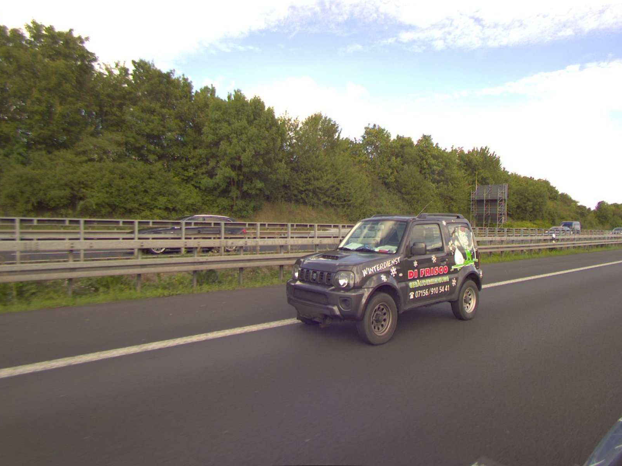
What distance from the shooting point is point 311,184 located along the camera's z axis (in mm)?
41393

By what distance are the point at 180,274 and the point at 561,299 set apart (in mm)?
9492

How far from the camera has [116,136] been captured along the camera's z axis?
92.8 ft

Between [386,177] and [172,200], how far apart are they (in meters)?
31.6

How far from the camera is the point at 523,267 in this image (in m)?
15.1

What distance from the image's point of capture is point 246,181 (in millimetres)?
33414

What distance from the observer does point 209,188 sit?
32.6 meters

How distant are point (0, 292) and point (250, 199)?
27125 mm

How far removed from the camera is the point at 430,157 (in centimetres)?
5517

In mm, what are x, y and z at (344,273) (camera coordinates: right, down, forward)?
(474, 547, 5469)

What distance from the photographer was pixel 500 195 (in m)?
55.7

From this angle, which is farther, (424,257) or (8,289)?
(8,289)

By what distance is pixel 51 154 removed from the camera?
2674 cm

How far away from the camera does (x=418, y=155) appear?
53.6 m

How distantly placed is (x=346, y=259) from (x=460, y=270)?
2089 millimetres

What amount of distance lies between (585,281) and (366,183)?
3362cm

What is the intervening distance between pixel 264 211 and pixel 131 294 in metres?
28.5

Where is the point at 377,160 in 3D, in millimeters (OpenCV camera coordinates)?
(8923, -9354, 51146)

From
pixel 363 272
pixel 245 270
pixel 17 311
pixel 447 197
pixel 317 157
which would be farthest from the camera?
pixel 447 197

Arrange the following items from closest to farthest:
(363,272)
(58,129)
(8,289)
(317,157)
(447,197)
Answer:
(363,272)
(8,289)
(58,129)
(317,157)
(447,197)

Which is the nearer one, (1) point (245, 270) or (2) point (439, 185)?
(1) point (245, 270)

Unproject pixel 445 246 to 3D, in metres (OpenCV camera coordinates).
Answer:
(2.24, 0.22, 6.39)

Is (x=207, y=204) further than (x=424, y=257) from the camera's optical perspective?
Yes
